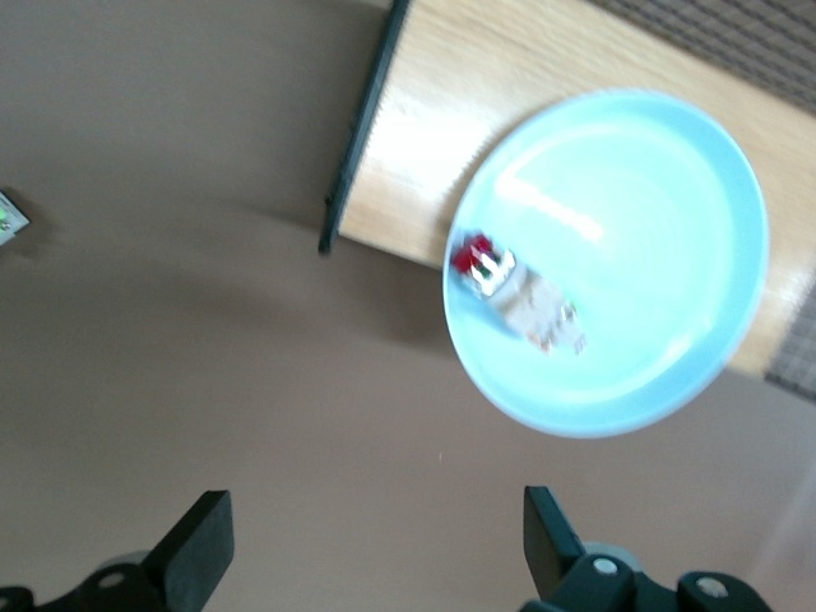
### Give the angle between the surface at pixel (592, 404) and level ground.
35 deg

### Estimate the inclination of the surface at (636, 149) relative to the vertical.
80 deg

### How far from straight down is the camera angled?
17 deg

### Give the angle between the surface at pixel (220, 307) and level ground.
0 deg

